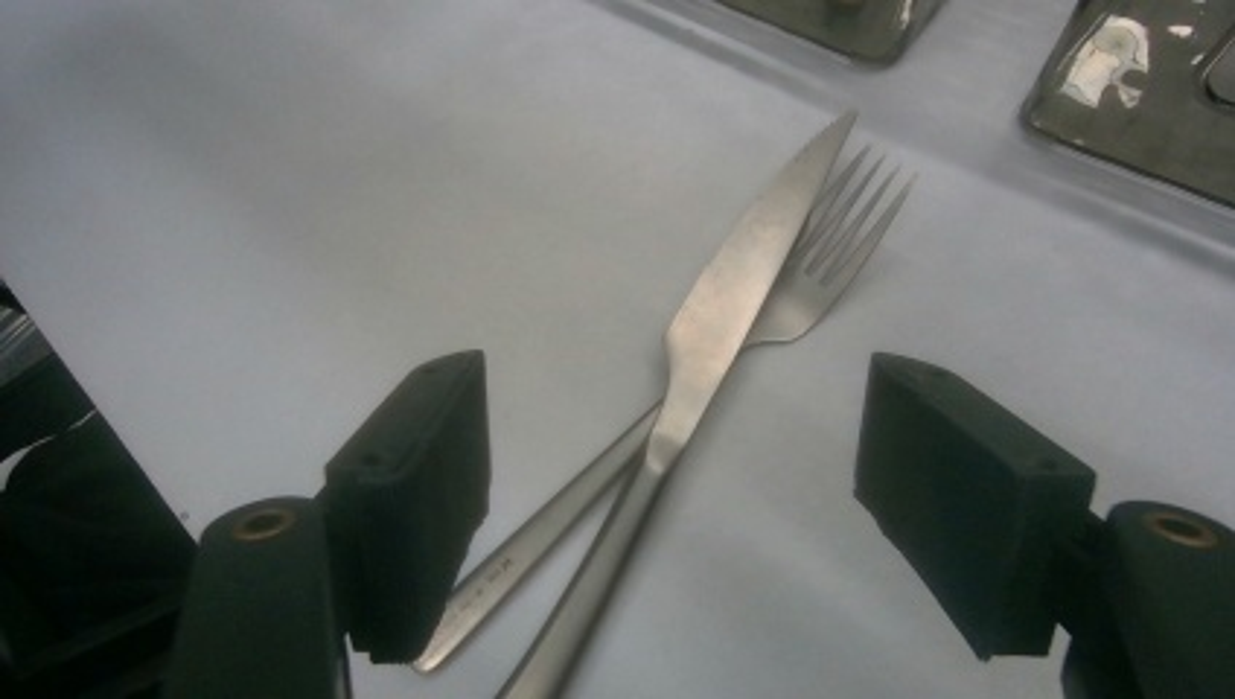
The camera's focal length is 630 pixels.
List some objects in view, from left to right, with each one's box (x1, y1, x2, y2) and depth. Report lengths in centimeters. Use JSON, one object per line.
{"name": "silver fork", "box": [414, 149, 912, 673], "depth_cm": 19.7}
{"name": "silver table knife", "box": [498, 116, 851, 699], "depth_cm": 18.2}

